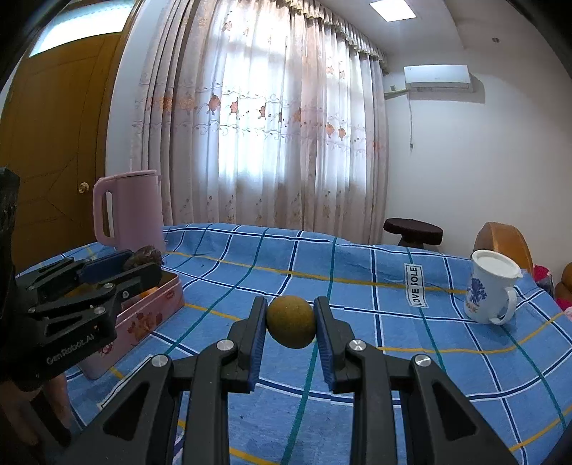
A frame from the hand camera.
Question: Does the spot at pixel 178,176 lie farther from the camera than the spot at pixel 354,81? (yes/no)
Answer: no

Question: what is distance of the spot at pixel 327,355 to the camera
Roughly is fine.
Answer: approx. 74mm

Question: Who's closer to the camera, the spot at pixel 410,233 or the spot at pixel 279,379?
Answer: the spot at pixel 279,379

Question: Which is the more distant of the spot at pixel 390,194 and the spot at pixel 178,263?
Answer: the spot at pixel 390,194

